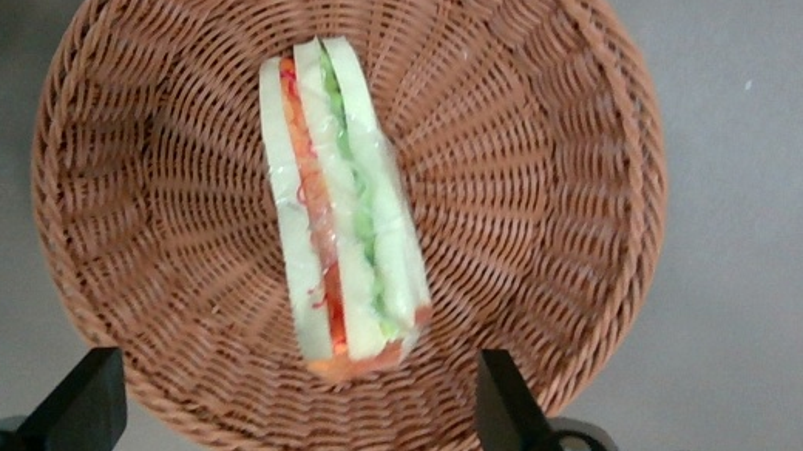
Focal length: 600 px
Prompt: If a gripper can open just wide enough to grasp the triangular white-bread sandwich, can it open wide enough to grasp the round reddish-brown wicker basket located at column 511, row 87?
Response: No.

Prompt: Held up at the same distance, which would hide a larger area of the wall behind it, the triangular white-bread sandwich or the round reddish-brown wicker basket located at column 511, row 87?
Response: The round reddish-brown wicker basket.

